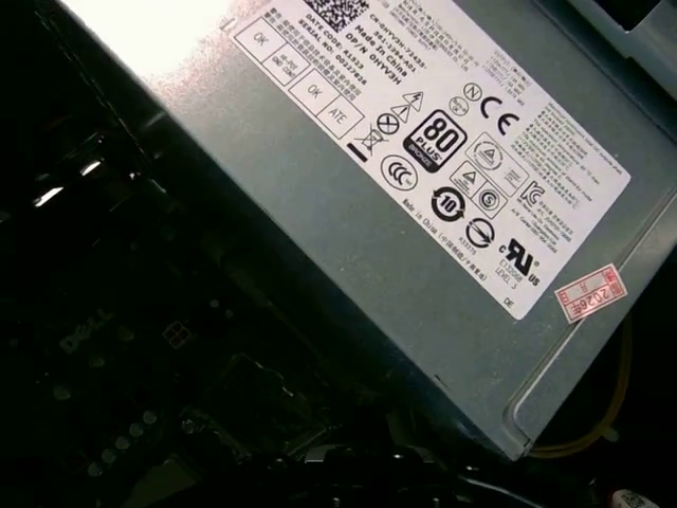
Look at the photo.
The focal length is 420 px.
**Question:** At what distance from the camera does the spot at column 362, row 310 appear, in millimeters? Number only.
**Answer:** 74

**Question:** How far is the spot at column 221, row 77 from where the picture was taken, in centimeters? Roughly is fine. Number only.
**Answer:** 8

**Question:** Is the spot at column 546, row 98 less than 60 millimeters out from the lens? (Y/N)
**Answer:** N

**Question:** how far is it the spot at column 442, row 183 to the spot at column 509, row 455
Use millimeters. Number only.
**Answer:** 51

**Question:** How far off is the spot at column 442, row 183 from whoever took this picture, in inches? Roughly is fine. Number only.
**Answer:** 3

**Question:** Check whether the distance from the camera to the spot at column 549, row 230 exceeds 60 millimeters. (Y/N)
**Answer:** Y

